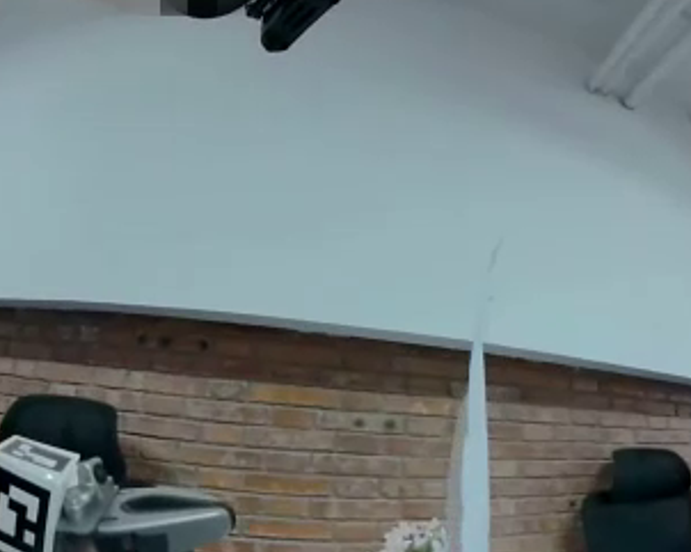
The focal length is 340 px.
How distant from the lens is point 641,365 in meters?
0.82

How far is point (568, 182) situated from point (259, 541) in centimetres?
155.1

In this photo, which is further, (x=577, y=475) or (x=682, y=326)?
(x=682, y=326)

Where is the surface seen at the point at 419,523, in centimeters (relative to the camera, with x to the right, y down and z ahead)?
(16.0, 65.8, 76.3)

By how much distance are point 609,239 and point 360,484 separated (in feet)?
3.92

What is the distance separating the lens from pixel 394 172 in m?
1.11

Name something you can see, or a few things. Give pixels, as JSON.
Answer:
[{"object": "sheet", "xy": [477, 383]}]

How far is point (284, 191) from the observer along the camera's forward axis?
1067mm

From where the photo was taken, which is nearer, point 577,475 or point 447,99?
point 577,475

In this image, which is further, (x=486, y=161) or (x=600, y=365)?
(x=486, y=161)

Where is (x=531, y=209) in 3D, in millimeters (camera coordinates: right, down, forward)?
(593, -255, 1074)

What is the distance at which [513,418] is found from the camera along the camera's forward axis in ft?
2.91

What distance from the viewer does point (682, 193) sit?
47.64 inches

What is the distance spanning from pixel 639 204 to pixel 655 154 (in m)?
0.47

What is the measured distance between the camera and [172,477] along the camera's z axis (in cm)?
85.9

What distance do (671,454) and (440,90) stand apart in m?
1.59

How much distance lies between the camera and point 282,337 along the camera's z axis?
102.1 cm

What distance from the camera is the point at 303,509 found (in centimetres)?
80.7
